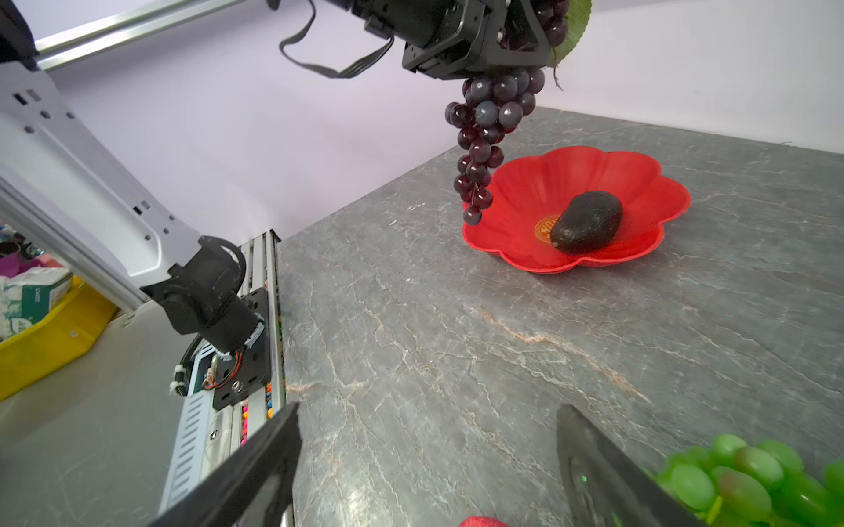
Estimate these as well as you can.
Would shoving the dark pebbly avocado leftward bring it closer to the middle of the picture?
yes
When the gripper slides sideways to push the dark pebbly avocado, which side of the gripper leads, right or left, from the camera's view?
right
